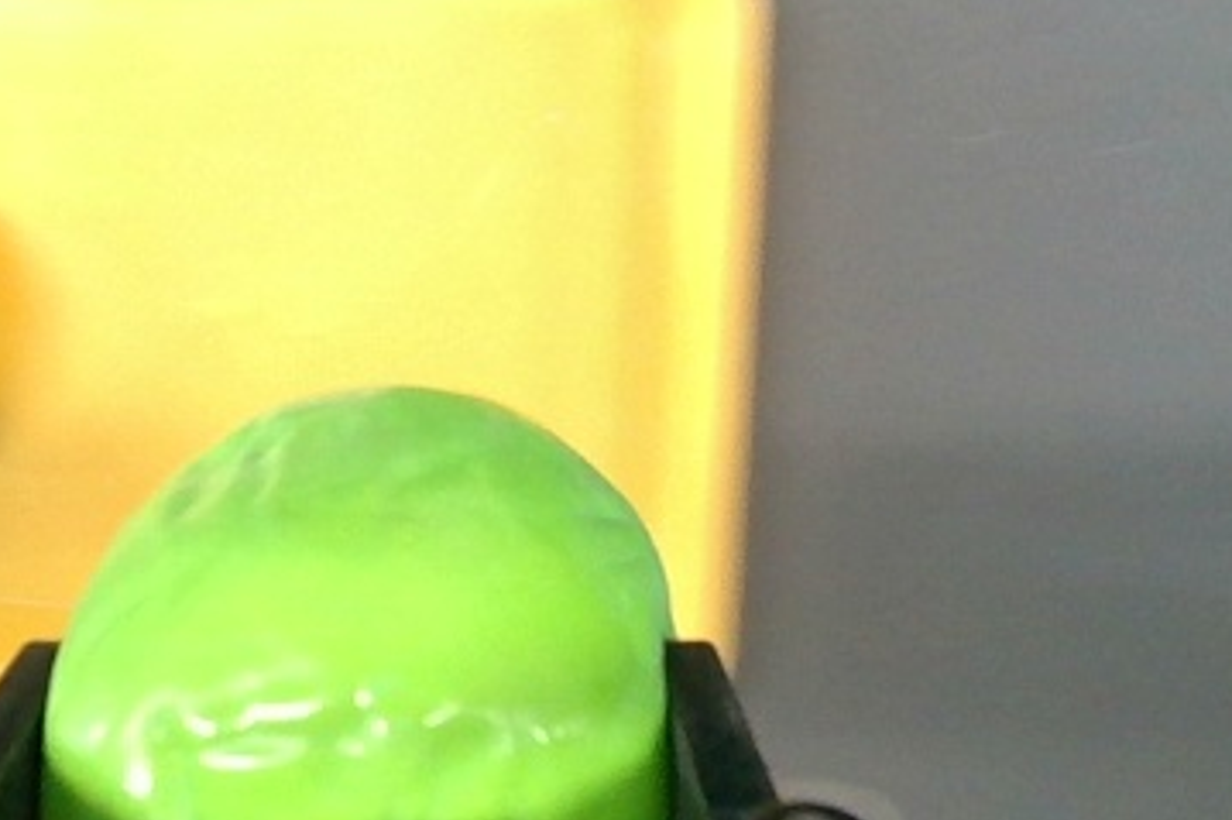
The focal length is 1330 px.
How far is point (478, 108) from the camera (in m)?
0.420
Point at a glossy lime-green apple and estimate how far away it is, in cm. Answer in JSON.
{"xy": [362, 766], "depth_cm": 12.4}
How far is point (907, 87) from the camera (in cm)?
41.0
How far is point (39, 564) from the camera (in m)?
0.451
